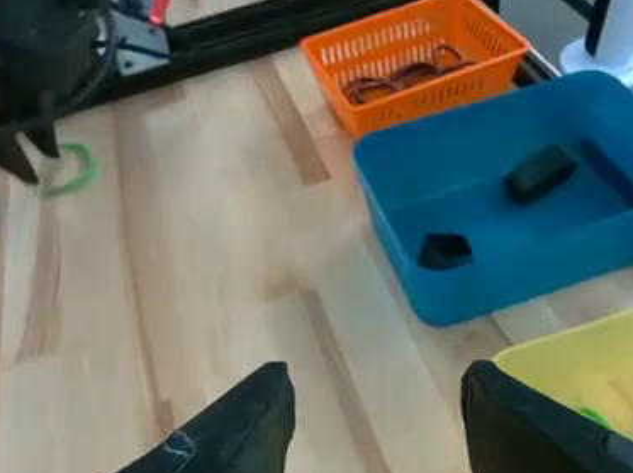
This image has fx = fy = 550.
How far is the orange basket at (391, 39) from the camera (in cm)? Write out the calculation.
Physical size ~ 15.5 cm
Edges: (325, 91), (512, 29)
Size in the image = sqrt((512 - 325)**2 + (91 - 29)**2) = 197 px
Depth = focal length * physical size / size in the image = 550 * 15.5 / 197 = 43.3 cm
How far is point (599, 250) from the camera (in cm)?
31.8
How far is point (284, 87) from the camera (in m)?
0.52
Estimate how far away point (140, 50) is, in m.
0.53
